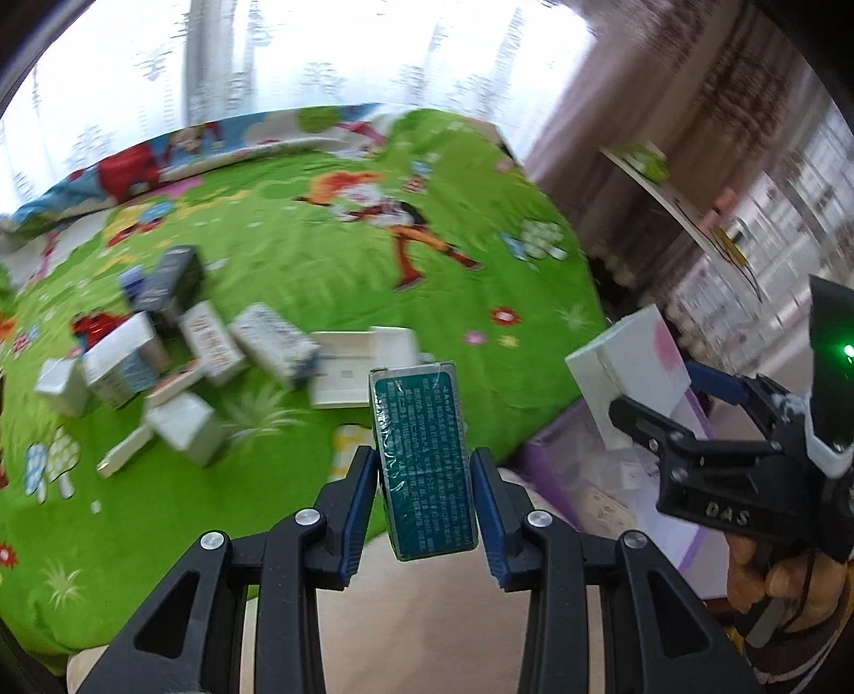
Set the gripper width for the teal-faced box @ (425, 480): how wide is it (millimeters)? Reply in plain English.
To fit around the teal-faced box @ (425, 480), the fingers should spread 29 millimeters.
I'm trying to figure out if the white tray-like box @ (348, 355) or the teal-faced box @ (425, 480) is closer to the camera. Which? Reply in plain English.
Measured from the camera, the closer of the white tray-like box @ (348, 355) and the teal-faced box @ (425, 480) is the teal-faced box.
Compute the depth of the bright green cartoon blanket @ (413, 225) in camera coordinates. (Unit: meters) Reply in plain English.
The camera sees the bright green cartoon blanket @ (413, 225) at a depth of 0.380 meters.
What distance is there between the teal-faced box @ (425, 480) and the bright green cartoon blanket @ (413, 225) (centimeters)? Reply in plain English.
From the teal-faced box @ (425, 480) to the bright green cartoon blanket @ (413, 225) it is 34.9 centimeters.
